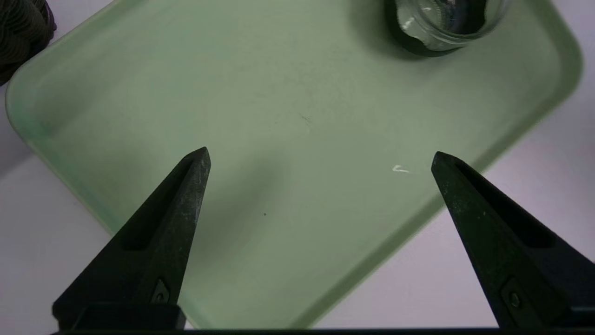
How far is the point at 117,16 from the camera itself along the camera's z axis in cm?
21.2

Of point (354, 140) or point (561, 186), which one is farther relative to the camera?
point (561, 186)

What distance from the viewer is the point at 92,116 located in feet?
0.700

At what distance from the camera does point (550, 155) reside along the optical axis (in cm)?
26.1

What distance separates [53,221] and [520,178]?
0.372 metres

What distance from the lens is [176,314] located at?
6.0cm

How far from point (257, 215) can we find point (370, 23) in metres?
0.175

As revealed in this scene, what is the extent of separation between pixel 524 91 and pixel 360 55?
0.149 metres

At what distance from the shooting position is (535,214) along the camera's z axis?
0.852ft

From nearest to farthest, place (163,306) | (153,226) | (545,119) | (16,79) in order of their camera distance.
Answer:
1. (163,306)
2. (153,226)
3. (16,79)
4. (545,119)

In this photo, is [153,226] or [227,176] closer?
[153,226]

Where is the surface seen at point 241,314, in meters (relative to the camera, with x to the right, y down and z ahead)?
(-0.043, 0.111, 0.228)

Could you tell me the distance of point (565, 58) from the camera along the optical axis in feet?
0.853

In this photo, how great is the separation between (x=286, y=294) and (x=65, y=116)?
20.8 centimetres

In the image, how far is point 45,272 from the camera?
0.212 metres

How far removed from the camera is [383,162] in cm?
24.0

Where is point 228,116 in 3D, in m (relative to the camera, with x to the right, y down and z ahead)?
(-0.051, -0.040, 0.225)

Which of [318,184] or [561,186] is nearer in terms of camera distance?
[318,184]

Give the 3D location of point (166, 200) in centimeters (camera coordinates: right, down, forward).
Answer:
(-4.0, 1.0, 9.2)

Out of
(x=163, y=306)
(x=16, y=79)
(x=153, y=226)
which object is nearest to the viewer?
(x=163, y=306)

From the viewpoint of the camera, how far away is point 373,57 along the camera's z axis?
23.8cm

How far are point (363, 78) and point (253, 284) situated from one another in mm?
181

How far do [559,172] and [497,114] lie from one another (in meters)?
0.080
